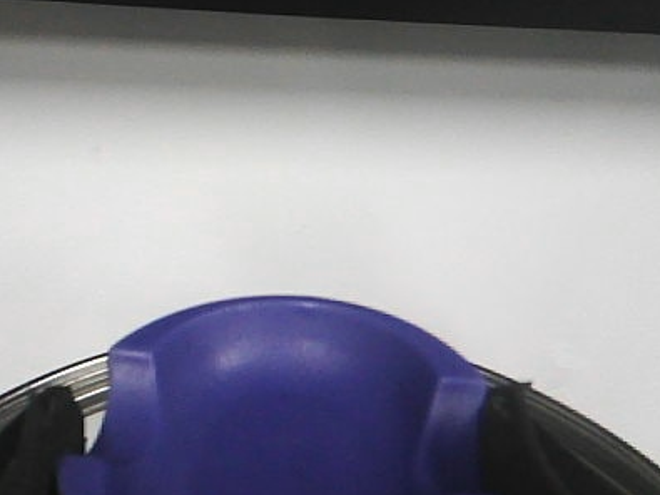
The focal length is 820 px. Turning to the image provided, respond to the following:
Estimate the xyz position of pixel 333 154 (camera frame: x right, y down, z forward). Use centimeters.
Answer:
(0.2, -4.5, 39.9)

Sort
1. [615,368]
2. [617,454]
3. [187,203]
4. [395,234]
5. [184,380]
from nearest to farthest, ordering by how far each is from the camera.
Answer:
[184,380]
[617,454]
[187,203]
[395,234]
[615,368]

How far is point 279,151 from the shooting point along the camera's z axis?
0.391m

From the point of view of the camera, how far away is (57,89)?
35.1cm

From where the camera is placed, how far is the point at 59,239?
38.0 cm

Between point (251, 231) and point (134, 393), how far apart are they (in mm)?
291

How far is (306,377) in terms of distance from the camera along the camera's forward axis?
13.2 cm

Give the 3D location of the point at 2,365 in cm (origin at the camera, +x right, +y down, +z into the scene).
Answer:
(-16.1, 5.8, 39.9)

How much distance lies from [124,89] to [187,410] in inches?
10.37

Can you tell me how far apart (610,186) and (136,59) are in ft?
0.841

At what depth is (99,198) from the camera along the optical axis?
1.235 feet

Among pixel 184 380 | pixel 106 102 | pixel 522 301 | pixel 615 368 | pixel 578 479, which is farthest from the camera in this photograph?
pixel 615 368

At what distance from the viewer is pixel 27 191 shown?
366 millimetres

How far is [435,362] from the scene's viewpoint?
12.2 cm

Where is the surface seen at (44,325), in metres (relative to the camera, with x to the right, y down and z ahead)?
(-0.139, 0.038, 0.396)

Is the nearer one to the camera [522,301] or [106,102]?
[106,102]

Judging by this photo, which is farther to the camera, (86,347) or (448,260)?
(448,260)

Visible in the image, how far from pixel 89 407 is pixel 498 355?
0.347 metres

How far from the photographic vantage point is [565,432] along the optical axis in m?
0.183

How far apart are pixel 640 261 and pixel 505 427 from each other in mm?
398

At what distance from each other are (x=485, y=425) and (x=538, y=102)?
13.11 inches

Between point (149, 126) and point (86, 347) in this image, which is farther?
point (86, 347)

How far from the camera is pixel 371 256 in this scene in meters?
0.430
